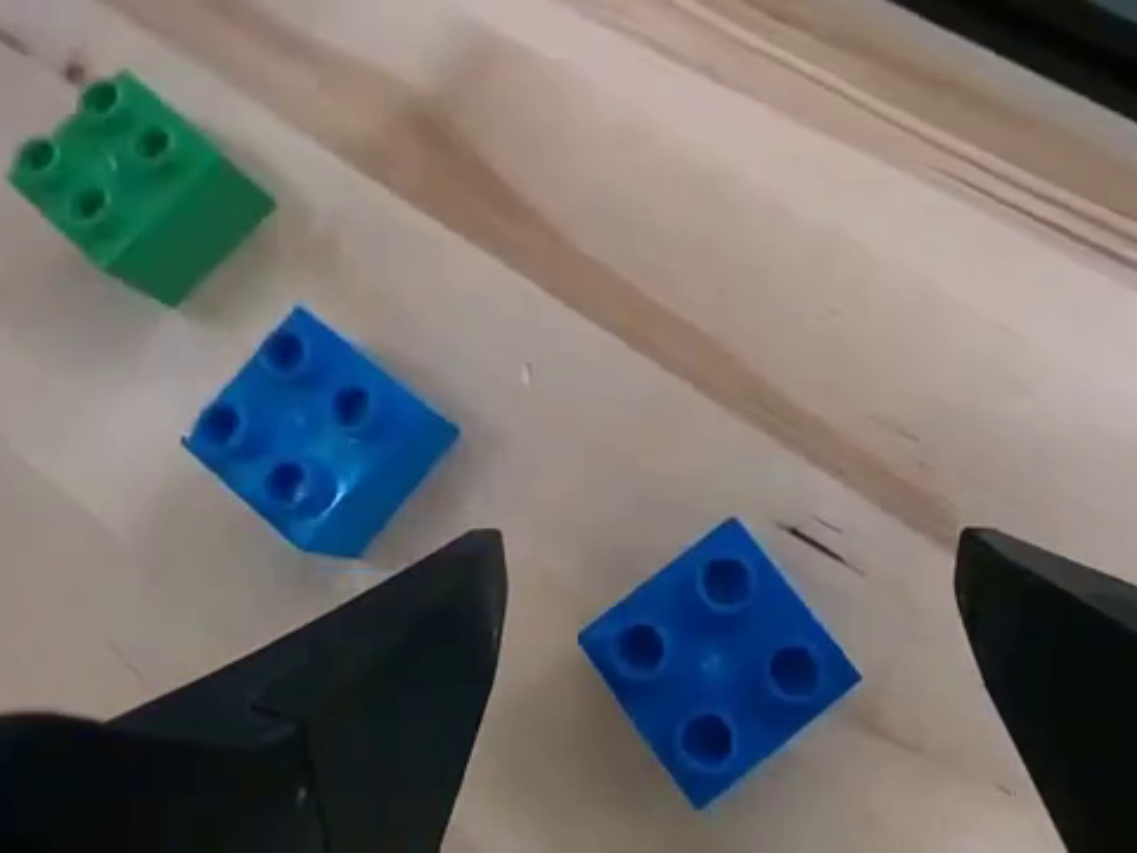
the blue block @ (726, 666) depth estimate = 4.6 inches.
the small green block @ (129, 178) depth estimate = 5.9 inches.
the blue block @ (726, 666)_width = 1.2 inches.
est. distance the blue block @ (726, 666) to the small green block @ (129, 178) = 5.8 inches.
